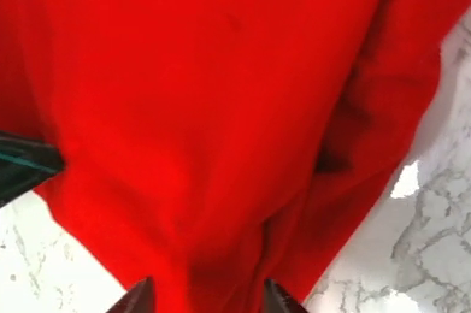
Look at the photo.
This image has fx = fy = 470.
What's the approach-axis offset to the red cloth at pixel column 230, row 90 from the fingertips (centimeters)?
Approximately 5.2 cm.
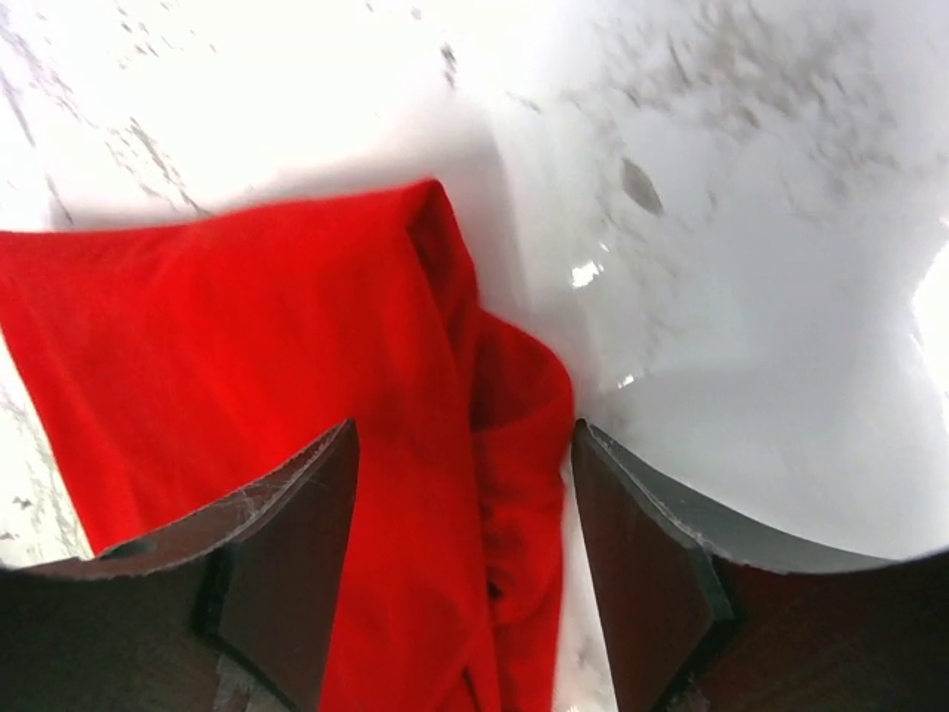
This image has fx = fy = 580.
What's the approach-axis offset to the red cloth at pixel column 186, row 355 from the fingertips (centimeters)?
Approximately 5.4 cm.
